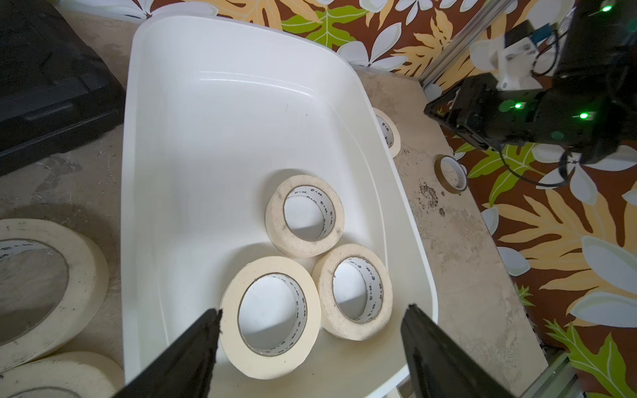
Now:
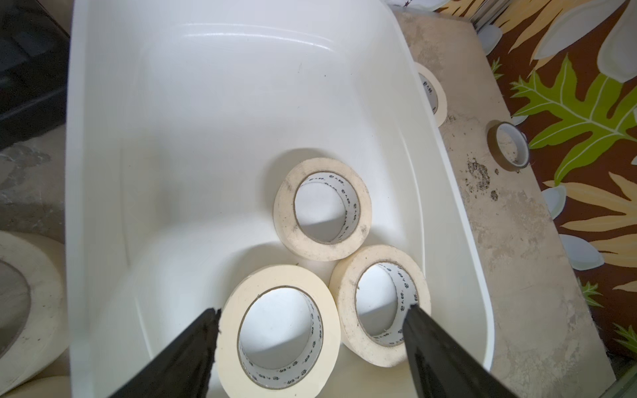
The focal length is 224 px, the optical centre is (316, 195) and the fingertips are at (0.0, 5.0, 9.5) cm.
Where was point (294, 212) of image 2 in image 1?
[283, 215]
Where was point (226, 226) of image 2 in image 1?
[227, 227]
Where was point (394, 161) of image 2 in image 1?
[361, 181]
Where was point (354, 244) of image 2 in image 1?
[331, 242]
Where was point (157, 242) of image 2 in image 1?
[173, 238]
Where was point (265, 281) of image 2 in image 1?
[260, 268]
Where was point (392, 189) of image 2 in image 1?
[360, 203]
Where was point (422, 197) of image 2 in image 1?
[382, 208]
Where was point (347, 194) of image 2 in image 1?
[325, 205]
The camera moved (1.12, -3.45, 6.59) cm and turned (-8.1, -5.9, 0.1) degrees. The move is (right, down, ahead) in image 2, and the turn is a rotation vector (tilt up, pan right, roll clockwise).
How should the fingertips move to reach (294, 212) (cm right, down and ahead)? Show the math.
Match in image 1: (283, 215)
Lens distortion: small
Without the rotation = (283, 215) rotated by (8.1, 5.9, -0.1) degrees = (306, 183)
Parallax in y = 183 - 212 = -29 px
Pixels from centre = 183 - 195 = -12 px
Depth = (focal length * move down - pixels from centre * move ahead) / parallax = (224 * (-3.45) - (-12) * 6.59) / (-29) = (-772.8 - (-79.08)) / (-29) = -693.72 / (-29) = 23.9 cm
Right of the camera = (x - centre x) * depth / focal length = (294 - 316) * 23.9 / 224 = -2.3 cm
Down from the camera = (y - centre y) * depth / focal length = (212 - 195) * 23.9 / 224 = 1.8 cm
Offset = (right, down, depth) - fingertips = (-2.3, 1.8, 23.9) - (0.0, 5.0, 9.5) = (-2.3, -3.2, 14.4) cm
Between the fingers? no
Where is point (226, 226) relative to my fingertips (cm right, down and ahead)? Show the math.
Match in image 1: (227, 227)
Lens distortion: small
Without the rotation = (227, 227) rotated by (8.1, 5.9, -0.1) degrees = (254, 195)
Parallax in y = 195 - 226 = -31 px
Pixels from centre = 195 - 195 = 0 px
Depth = (focal length * move down - pixels from centre * move ahead) / parallax = (224 * (-3.45) - 0 * 6.59) / (-31) = (-772.8 - 0) / (-31) = -772.8 / (-31) = 24.9 cm
Right of the camera ~ -10.0 cm
Down from the camera ~ 3.2 cm
Offset = (right, down, depth) - fingertips = (-10.0, 3.2, 24.9) - (0.0, 5.0, 9.5) = (-10.0, -1.8, 15.4) cm
Between the fingers? no
